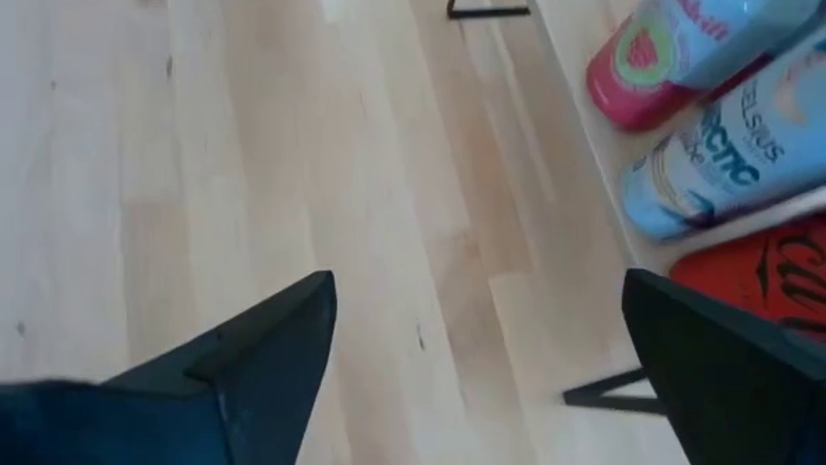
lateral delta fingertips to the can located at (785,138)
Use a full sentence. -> Relative to the jaws, the side-to-side position of the can located at (785,138) is 5.0 inches right.
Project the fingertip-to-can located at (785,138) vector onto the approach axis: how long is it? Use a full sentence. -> The gripper's remaining advance to be level with the can located at (785,138) is 3.2 inches.
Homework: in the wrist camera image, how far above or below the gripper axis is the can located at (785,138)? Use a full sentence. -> The up/down offset of the can located at (785,138) from the tool axis, in the tool frame, is 0.9 inches up.
